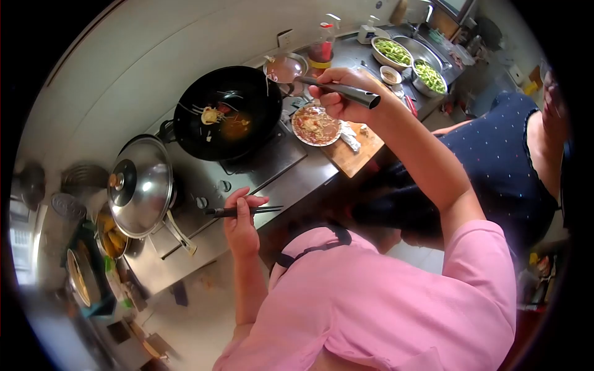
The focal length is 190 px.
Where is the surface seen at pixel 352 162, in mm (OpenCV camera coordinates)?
(249, -83, 666)

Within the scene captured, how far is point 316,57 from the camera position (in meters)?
0.660

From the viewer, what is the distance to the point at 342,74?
22.8 centimetres

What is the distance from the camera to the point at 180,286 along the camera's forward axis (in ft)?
3.957

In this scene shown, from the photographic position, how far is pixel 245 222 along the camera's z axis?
312mm

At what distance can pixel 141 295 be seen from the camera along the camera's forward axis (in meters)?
0.543

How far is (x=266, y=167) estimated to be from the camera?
68.6 centimetres

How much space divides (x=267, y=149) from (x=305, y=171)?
16.3cm

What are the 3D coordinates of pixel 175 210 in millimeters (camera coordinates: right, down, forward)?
(-452, 108, 690)

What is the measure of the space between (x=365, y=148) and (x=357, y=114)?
1.585 ft

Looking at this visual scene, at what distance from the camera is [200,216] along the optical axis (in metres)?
0.748

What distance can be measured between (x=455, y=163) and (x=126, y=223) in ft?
2.824

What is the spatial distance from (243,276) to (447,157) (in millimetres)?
408

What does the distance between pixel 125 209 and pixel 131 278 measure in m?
0.396

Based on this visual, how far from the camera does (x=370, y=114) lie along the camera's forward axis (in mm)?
232

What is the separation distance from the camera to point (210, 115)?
2.043 feet

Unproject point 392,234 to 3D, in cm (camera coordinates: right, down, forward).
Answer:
(83.6, 38.6, 128.1)
